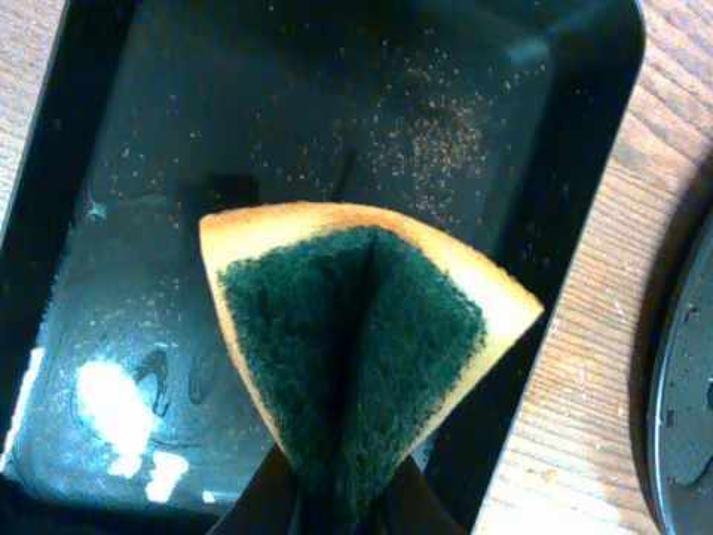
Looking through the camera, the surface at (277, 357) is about 2.8 in away.
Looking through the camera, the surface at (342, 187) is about 7.8 in away.
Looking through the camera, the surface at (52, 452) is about 7.1 in away.
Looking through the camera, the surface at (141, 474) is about 7.5 in away.
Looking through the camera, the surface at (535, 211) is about 8.2 in away.
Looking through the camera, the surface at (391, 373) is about 2.7 in away.
